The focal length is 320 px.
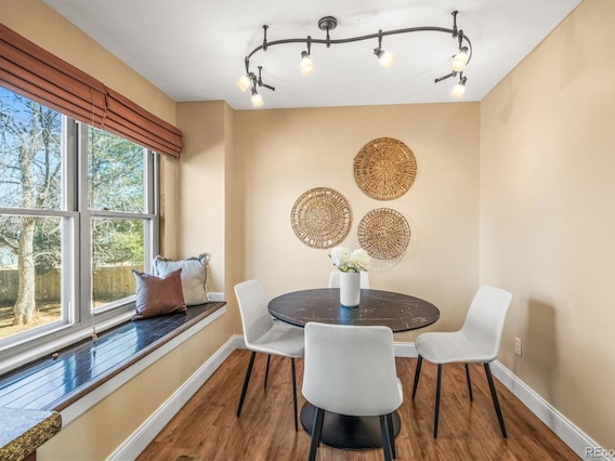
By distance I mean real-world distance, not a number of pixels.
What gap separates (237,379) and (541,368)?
2211mm

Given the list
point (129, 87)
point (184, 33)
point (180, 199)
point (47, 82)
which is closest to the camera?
point (47, 82)

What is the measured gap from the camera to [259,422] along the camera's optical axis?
2.06m

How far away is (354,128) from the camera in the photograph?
318 centimetres

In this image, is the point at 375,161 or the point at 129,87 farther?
the point at 375,161

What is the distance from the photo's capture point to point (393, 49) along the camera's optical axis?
219 cm

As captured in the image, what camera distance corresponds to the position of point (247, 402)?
2296 mm

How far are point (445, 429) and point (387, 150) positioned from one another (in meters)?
2.31

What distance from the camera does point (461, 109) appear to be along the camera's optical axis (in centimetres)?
306

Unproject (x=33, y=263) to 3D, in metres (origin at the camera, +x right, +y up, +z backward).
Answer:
(-1.55, -0.19, -1.82)

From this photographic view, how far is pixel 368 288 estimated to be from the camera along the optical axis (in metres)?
2.95

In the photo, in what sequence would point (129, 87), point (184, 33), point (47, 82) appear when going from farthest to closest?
point (129, 87)
point (184, 33)
point (47, 82)

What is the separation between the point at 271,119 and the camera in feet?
10.8

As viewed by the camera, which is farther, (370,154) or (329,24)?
(370,154)

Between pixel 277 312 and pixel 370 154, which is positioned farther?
pixel 370 154

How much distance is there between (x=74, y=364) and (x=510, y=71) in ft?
11.5

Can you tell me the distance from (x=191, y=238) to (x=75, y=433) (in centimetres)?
184

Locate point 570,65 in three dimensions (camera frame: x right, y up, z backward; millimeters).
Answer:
(1522, 957, -1856)

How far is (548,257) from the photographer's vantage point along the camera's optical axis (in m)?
2.06

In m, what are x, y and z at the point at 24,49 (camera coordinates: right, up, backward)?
(-1.38, 0.89, -1.57)

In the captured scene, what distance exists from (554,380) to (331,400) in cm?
154

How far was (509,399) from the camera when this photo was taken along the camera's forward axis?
233cm

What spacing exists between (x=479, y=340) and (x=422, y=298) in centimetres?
97
